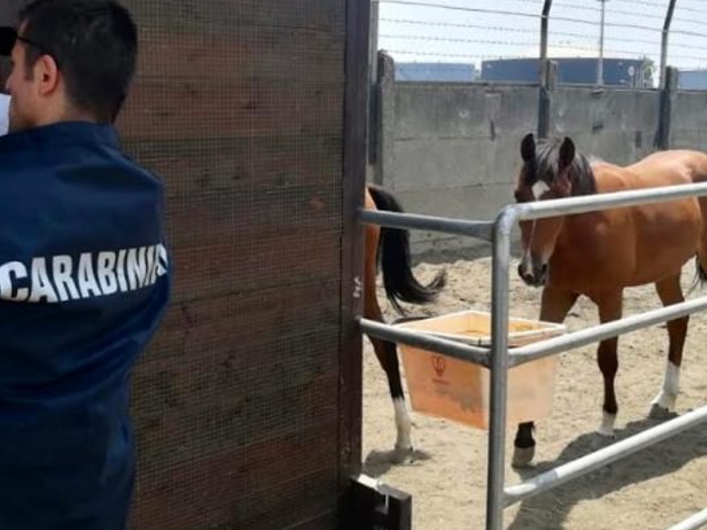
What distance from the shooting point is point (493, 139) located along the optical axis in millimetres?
9252

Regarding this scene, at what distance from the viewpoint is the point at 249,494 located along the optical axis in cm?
240

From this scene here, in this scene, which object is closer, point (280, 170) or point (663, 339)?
point (280, 170)

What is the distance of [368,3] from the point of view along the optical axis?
2.45 metres

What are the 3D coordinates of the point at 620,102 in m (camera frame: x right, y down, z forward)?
(3.09, -1.88, 10.58)

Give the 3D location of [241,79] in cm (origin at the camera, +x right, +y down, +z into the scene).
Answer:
(-27, -44, 219)

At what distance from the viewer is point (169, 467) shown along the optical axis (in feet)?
7.21

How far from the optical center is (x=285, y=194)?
234cm

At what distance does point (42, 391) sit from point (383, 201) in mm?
3222

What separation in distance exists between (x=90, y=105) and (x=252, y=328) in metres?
0.98

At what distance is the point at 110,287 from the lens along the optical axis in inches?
56.8

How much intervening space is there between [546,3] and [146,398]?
26.9ft

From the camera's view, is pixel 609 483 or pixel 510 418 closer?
pixel 510 418

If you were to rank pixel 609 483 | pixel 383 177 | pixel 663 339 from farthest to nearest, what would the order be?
pixel 383 177 → pixel 663 339 → pixel 609 483

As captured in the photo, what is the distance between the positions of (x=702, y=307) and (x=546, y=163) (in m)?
1.28

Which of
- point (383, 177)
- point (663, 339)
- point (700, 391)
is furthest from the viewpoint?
point (383, 177)

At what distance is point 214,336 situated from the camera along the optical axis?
7.35 feet

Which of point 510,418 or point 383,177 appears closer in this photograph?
point 510,418

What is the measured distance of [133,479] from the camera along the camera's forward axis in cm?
164

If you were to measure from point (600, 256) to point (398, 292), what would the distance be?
103 cm

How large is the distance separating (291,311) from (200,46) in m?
0.72

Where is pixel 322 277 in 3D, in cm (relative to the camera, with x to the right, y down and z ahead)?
(-8, 3, 247)

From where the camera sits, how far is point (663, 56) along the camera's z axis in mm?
11190
